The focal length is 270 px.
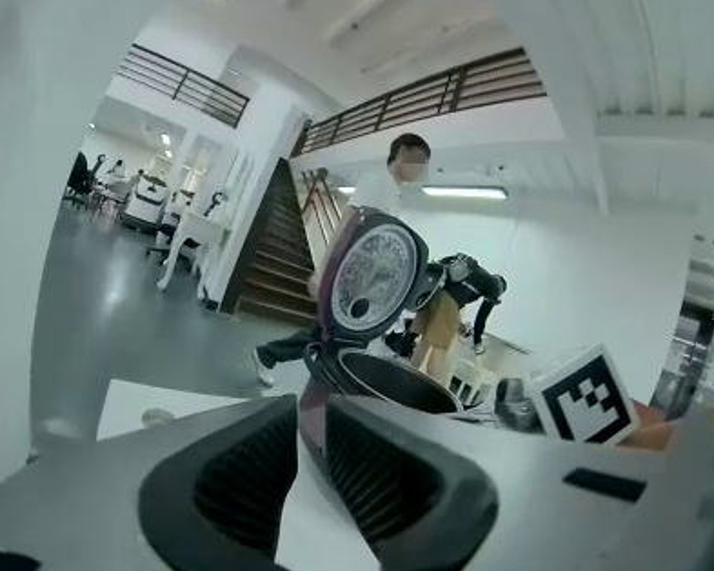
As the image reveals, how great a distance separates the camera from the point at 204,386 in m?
1.367

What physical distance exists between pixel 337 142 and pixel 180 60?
364.9 centimetres

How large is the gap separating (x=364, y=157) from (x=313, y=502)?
4068 millimetres

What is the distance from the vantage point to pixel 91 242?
7.228ft

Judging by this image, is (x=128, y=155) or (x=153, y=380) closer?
(x=153, y=380)

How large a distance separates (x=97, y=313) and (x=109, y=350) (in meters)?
0.412

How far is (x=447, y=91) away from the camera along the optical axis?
2.853 metres

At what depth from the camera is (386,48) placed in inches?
177.98

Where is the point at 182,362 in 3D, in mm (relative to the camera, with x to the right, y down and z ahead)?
(-1050, 498, 1441)

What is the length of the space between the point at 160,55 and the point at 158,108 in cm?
109.4

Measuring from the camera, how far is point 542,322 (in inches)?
107.38

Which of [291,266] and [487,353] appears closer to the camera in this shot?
[487,353]

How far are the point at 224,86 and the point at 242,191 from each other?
408.1 centimetres

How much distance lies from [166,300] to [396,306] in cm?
221.0

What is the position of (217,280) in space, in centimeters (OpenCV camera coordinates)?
(-123.8, -2.9, 222.4)

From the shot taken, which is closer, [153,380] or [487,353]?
[153,380]

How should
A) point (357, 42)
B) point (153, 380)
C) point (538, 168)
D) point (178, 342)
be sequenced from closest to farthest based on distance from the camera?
point (153, 380)
point (178, 342)
point (538, 168)
point (357, 42)

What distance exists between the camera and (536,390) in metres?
0.162

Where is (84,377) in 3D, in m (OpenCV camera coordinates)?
(-1.277, 0.481, 0.896)

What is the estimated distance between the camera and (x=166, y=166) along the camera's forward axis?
4.348 m

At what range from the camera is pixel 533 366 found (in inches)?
100.62

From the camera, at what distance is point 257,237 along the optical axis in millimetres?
2291

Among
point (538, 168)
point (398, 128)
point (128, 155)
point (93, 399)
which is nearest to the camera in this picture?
point (93, 399)
